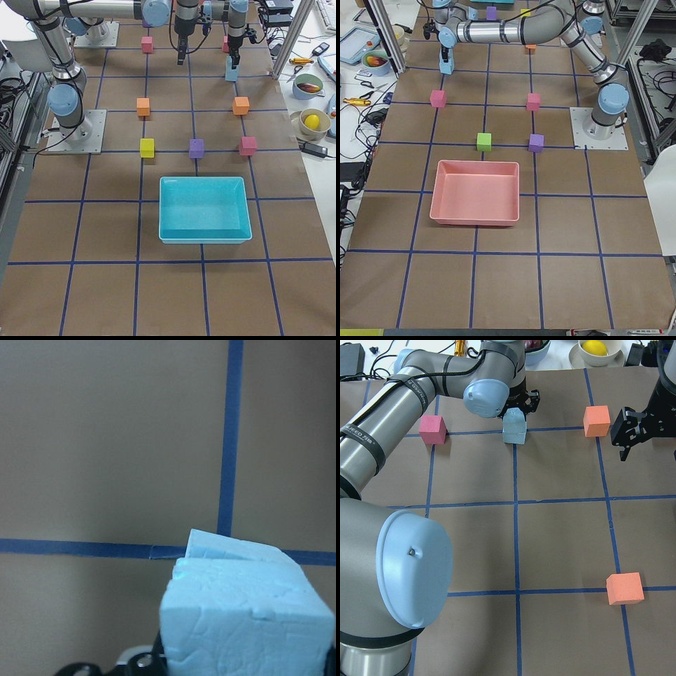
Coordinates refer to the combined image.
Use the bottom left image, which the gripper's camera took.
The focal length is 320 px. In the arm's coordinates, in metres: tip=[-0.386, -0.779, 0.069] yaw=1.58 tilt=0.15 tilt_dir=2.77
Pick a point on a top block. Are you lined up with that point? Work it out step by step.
Top block: at (247, 620)
Spot straight below the gripper: (235, 625)
Offset right in the picture ≈ 0.000 m
Offset up in the picture ≈ 0.014 m
Picture right, in the arm's axes = (cos(yaw), sin(yaw)) = (cos(1.58), sin(1.58)) = (-0.009, 1.000)
Picture up, in the arm's axes = (-sin(yaw), cos(yaw)) = (-1.000, -0.009)
Move = offset right × picture right + offset up × picture up = 0.000 × (-0.009, 1.000) + 0.014 × (-1.000, -0.009) = (-0.014, 0.000) m
New position = tip + move = (-0.386, -0.779) + (-0.014, 0.000) = (-0.400, -0.779) m
Distance to move = √((-0.014)² + 0.000²) = 0.014 m
Lined up (within 0.02 m)? 0.014 < 0.02, so yes
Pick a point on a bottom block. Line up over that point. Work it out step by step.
Bottom block: at (229, 547)
Spot straight below the gripper: (235, 625)
Offset right in the picture ≈ 0.002 m
Offset up in the picture ≈ 0.034 m
Picture right, in the arm's axes = (cos(yaw), sin(yaw)) = (cos(1.58), sin(1.58)) = (-0.009, 1.000)
Picture up, in the arm's axes = (-sin(yaw), cos(yaw)) = (-1.000, -0.009)
Move = offset right × picture right + offset up × picture up = 0.002 × (-0.009, 1.000) + 0.034 × (-1.000, -0.009) = (-0.034, 0.002) m
New position = tip + move = (-0.386, -0.779) + (-0.034, 0.002) = (-0.420, -0.777) m
Distance to move = √((-0.034)² + 0.002²) = 0.034 m
Lined up before the move (within 0.02 m)? 0.034 ≥ 0.02, so no
